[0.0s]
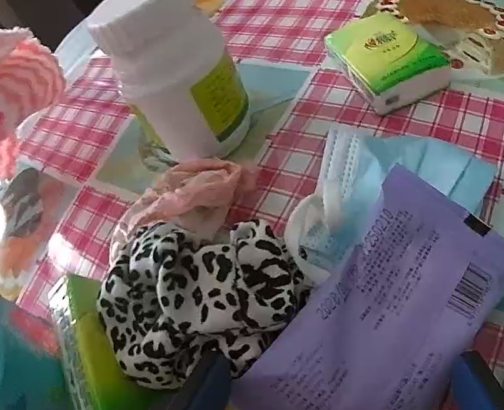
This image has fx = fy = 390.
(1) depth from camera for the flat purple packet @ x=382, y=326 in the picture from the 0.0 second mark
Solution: 0.108 meters
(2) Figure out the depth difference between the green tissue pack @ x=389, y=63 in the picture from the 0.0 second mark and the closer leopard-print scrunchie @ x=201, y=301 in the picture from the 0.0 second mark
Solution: 0.061 meters
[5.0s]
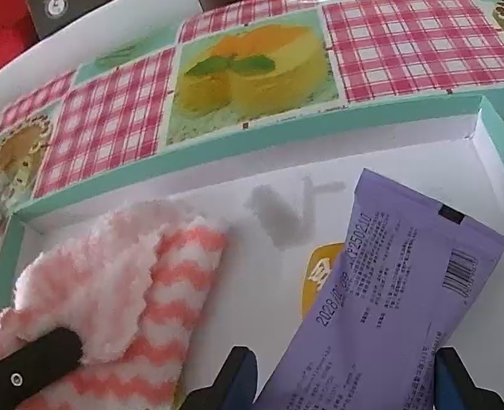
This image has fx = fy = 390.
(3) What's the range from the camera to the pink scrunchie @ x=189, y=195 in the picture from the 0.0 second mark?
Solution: 0.166 meters
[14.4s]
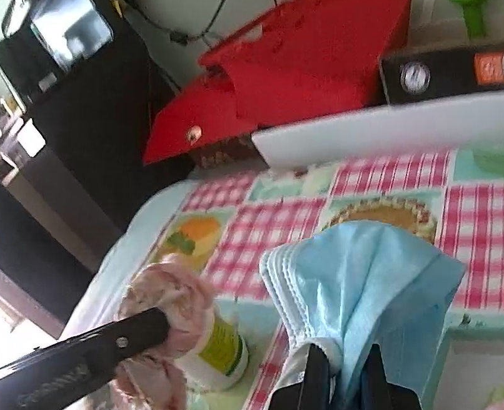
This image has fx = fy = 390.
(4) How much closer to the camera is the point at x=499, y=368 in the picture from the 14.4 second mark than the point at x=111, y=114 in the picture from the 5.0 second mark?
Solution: 0.111 meters
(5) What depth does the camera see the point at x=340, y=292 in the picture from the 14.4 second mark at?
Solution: 0.115 meters
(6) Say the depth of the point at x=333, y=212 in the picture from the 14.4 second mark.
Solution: 0.364 meters
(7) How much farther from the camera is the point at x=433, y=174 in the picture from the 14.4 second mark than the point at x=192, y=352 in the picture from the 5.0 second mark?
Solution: 0.164 meters
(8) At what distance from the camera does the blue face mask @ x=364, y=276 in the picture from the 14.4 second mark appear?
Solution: 0.113 meters
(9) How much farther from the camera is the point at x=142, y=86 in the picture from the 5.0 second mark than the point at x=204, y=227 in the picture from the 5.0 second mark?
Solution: 0.118 meters
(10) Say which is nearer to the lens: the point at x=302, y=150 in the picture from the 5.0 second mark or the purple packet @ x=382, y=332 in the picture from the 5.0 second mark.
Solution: The purple packet @ x=382, y=332 in the picture from the 5.0 second mark
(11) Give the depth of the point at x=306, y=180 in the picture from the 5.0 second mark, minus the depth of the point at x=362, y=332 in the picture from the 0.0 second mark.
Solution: 0.081 meters
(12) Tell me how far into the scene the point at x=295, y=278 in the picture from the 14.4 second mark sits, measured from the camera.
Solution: 0.129 meters
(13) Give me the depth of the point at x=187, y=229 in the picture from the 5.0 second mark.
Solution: 0.171 meters
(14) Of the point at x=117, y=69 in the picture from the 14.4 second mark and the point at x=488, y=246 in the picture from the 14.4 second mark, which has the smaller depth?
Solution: The point at x=488, y=246 in the picture from the 14.4 second mark
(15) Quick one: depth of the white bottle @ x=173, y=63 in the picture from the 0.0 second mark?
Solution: 0.159 meters
